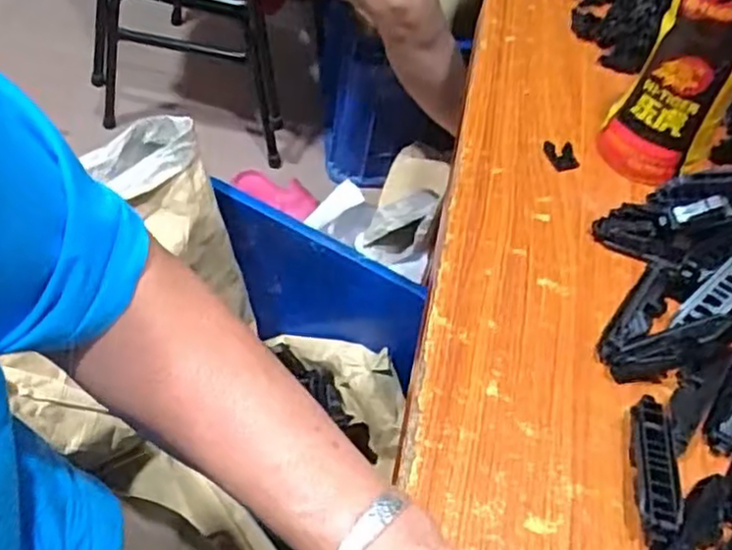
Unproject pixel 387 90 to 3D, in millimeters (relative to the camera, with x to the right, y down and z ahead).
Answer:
(28, -297, 1175)

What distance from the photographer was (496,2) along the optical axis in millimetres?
667

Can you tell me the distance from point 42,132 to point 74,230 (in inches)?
1.85

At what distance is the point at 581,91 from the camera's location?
595mm

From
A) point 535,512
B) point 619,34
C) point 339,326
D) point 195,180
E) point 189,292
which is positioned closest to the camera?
point 189,292

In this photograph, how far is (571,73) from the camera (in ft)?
2.01

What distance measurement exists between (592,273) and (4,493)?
374 mm

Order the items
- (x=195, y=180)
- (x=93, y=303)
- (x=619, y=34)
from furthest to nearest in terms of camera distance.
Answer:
1. (x=195, y=180)
2. (x=619, y=34)
3. (x=93, y=303)

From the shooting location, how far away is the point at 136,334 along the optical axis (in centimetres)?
32.0

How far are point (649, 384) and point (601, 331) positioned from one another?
0.133ft

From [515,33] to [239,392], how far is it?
1.502 feet

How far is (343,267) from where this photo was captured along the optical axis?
2.815 ft

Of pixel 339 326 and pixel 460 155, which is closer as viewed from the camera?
pixel 460 155

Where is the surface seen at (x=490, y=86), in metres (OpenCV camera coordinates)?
(0.096, -0.150, 0.593)

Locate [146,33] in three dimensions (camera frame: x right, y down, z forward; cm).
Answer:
(-39.0, -42.4, 121.9)

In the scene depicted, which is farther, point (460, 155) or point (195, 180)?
point (195, 180)

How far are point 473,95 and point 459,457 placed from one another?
31.4 cm

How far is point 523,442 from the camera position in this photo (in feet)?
1.30

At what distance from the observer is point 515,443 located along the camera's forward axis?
15.53 inches

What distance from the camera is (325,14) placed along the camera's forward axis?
1544mm

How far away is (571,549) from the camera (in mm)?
365
